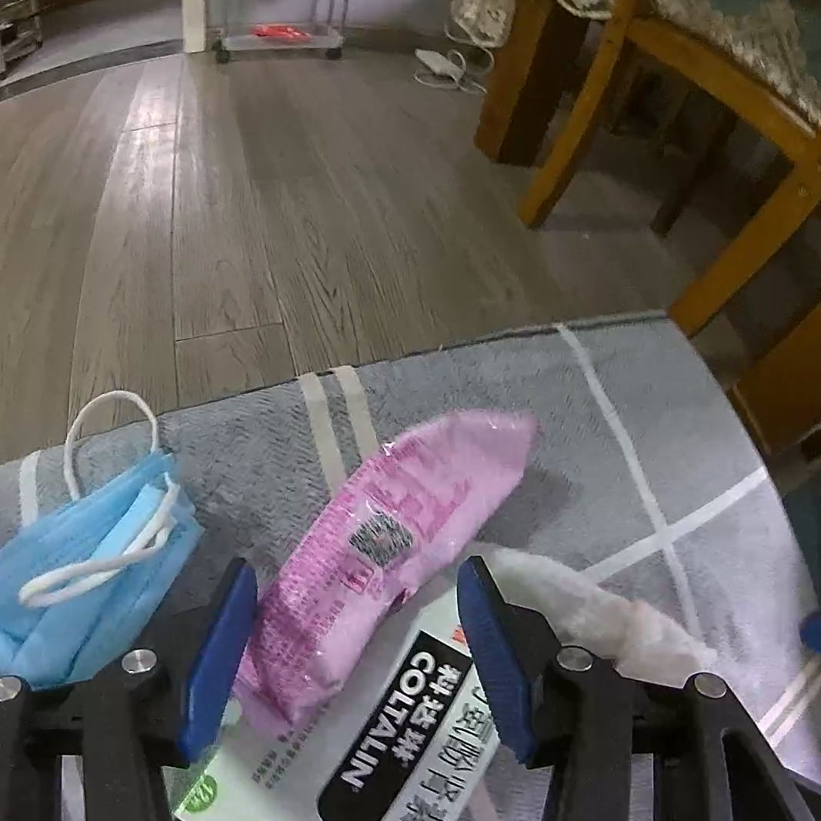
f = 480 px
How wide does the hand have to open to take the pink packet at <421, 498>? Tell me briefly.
33 millimeters or so.
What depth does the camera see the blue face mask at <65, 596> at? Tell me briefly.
The blue face mask at <65, 596> sits about 105 millimeters away.
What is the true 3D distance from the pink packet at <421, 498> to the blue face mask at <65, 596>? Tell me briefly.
Approximately 101 millimeters.
